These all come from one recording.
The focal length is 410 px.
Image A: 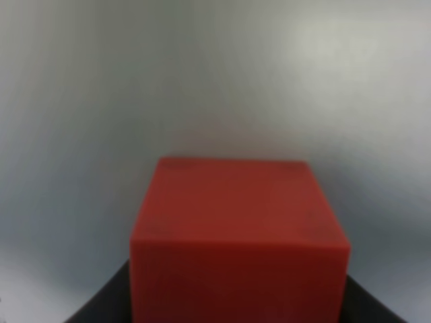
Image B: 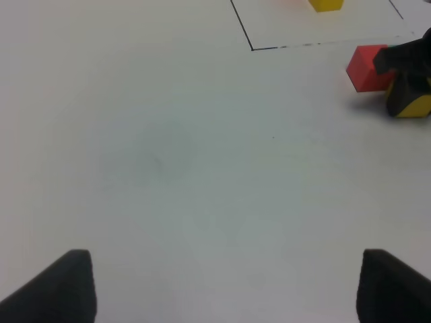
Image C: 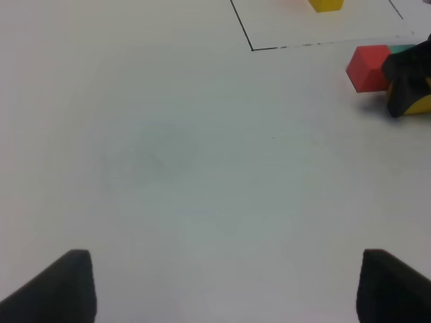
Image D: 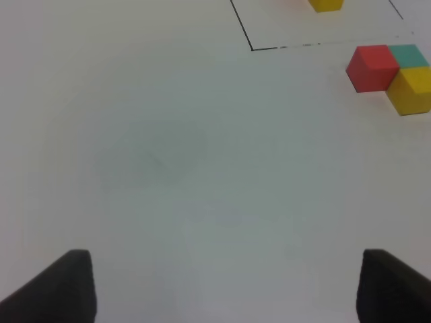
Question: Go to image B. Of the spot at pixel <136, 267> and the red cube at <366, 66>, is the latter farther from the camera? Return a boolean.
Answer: true

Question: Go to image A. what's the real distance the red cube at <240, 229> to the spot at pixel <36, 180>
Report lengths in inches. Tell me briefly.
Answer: Best guess: 2.6 inches.

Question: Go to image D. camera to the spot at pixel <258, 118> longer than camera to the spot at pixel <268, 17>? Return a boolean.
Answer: false

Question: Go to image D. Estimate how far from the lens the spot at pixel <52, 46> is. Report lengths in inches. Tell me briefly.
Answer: Close to 19.2 inches.

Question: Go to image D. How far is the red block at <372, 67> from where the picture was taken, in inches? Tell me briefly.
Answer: Maybe 17.9 inches.

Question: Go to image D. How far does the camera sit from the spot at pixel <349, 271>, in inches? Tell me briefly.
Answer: Roughly 13.9 inches from the viewpoint.

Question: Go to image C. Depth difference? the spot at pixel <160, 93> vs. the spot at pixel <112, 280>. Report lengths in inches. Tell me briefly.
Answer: Roughly 4.8 inches farther from the camera.

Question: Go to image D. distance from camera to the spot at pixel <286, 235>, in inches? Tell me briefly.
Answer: Its depth is about 14.5 inches.

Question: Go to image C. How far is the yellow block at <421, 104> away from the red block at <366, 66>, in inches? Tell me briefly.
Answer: Just about 2.8 inches.

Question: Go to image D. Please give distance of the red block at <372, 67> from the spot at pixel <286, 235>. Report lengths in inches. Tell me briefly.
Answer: Roughly 8.6 inches.

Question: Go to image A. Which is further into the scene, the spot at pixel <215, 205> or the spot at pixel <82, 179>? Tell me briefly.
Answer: The spot at pixel <82, 179> sits farther back.

